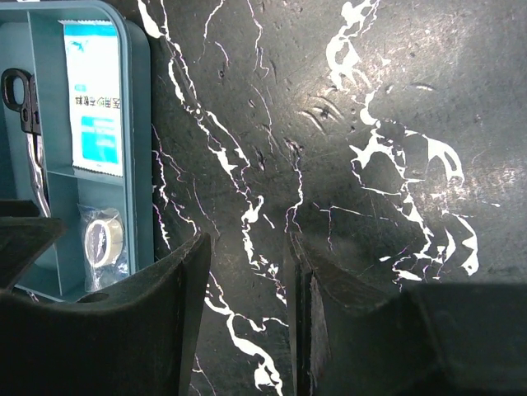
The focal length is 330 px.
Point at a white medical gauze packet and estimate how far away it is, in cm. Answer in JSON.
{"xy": [92, 45], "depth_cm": 21.7}
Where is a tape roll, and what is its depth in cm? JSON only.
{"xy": [103, 237], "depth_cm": 24.1}
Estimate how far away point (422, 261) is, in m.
0.184
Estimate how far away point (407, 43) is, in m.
0.160
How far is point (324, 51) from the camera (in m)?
0.174
